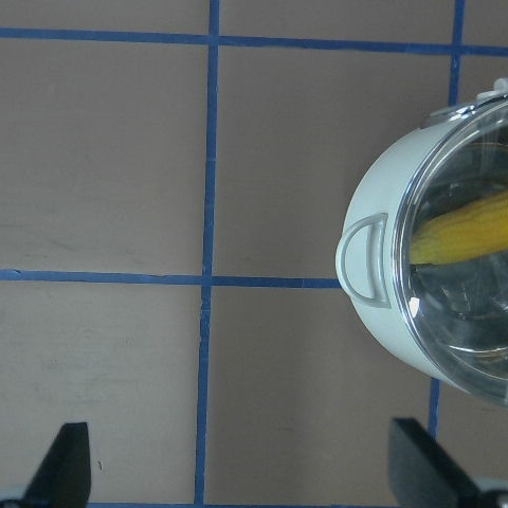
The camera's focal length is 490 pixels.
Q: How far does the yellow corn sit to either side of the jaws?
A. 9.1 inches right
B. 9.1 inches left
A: A
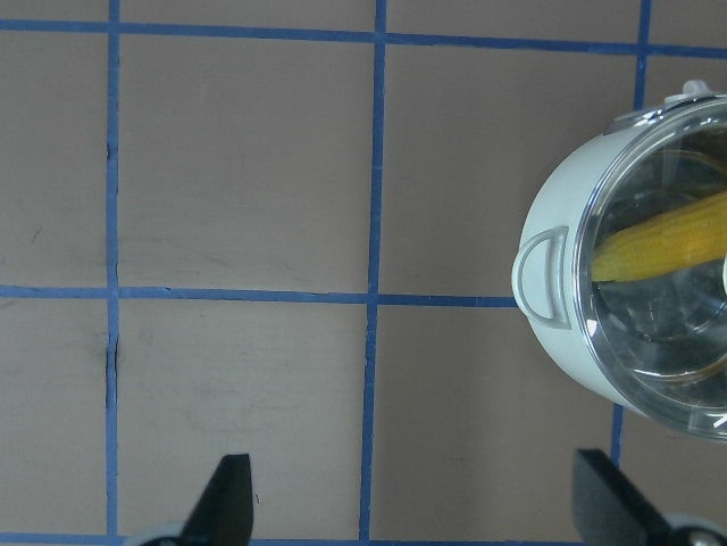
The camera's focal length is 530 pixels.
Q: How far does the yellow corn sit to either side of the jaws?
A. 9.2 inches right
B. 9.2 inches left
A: A
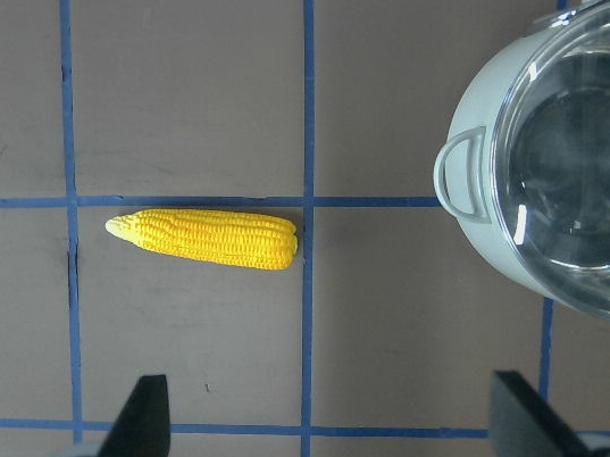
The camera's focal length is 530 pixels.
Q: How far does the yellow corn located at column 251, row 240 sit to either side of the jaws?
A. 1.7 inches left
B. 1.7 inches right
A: A
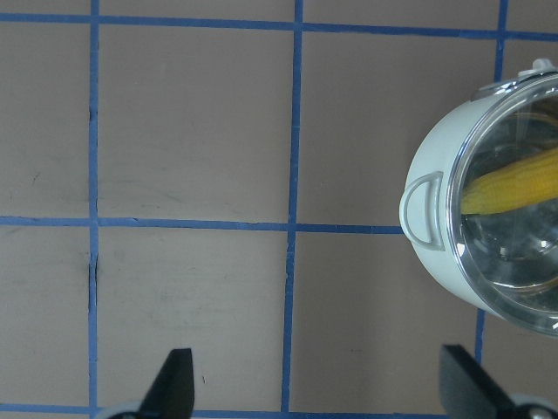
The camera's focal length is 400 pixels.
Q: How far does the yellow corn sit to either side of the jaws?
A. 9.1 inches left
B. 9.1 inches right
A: B
